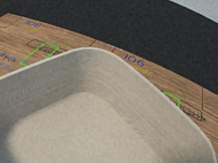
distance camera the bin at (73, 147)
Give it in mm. About 230 millimetres from the camera.
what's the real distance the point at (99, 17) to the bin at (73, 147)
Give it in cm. That's roughly 246.7 centimetres.
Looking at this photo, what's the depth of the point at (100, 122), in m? That's 0.267 metres.
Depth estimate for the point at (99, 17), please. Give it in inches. It's roughly 98.9 inches from the lens.
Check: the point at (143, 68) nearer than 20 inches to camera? yes
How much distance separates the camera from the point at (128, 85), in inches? Approximately 9.8 inches.
